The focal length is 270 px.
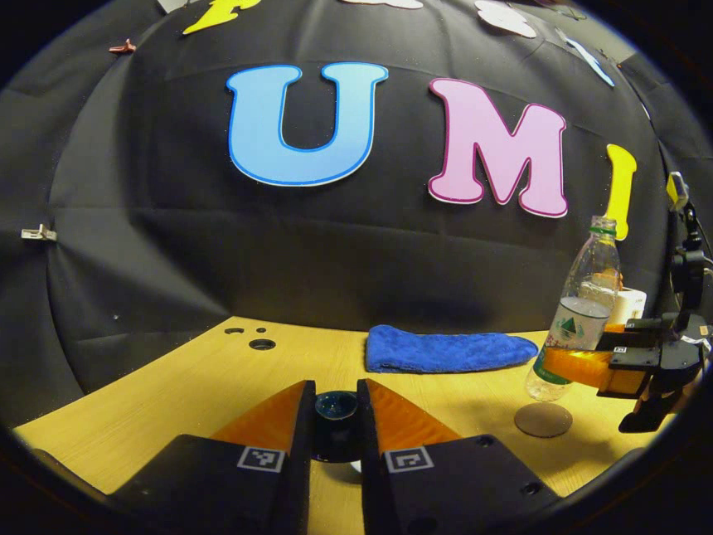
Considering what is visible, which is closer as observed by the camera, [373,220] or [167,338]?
[373,220]

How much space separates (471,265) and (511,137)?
0.322 m

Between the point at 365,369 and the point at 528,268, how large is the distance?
41.9 centimetres

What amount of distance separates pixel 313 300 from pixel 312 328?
92mm

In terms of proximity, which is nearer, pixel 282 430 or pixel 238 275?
pixel 282 430

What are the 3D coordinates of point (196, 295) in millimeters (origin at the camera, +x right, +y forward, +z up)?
(-386, 552, -82)

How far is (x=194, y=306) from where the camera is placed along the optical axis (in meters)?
0.556

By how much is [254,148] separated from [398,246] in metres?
0.343

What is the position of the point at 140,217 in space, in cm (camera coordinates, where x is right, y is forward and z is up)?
(-50.3, 45.3, 13.0)

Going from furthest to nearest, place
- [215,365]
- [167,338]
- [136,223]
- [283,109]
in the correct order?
[167,338] → [136,223] → [283,109] → [215,365]

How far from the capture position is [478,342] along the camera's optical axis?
1.569 ft

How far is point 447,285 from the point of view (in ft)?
1.691

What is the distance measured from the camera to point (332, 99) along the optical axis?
0.401 metres

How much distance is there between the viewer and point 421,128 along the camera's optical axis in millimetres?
423

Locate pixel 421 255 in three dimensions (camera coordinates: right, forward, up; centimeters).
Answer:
(12.6, 49.5, 2.4)

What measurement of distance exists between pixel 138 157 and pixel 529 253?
3.029ft

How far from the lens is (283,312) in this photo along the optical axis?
22.82 inches

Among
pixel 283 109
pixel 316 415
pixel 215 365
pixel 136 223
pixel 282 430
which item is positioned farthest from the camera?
pixel 136 223

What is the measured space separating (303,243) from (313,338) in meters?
0.233

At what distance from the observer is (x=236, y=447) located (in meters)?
0.064

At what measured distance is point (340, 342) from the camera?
531 millimetres

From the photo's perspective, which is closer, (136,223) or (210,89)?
(210,89)

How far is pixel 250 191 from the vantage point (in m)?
0.455
